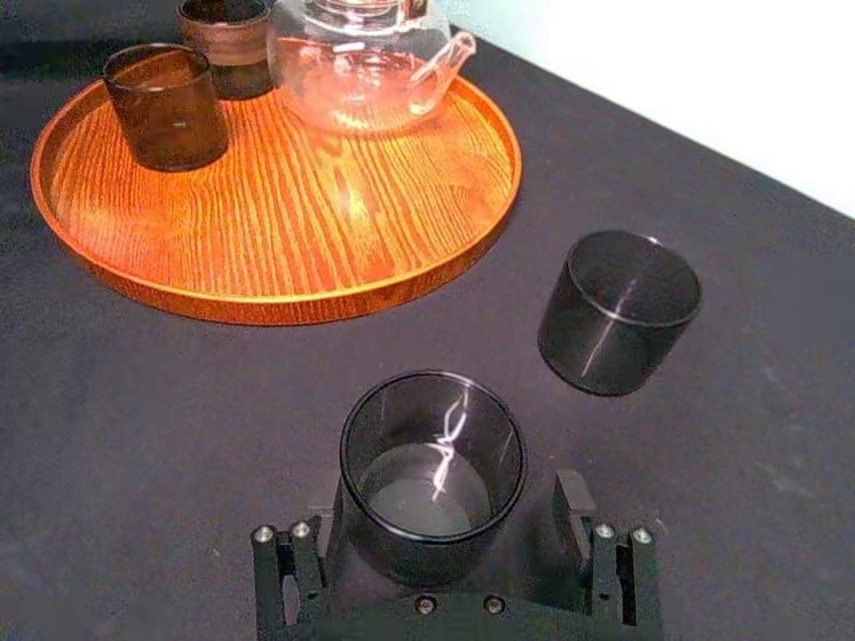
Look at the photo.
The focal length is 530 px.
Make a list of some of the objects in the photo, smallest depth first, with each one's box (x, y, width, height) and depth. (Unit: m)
black glass cup: [341, 371, 185, 217]; 0.234 m
black glass cup: [538, 231, 163, 164]; 0.299 m
black glass cup: [103, 44, 125, 127]; 0.324 m
round wooden tray: [31, 79, 490, 246]; 0.336 m
clear glass teapot: [267, 0, 209, 134]; 0.367 m
black glass cup: [178, 0, 95, 100]; 0.388 m

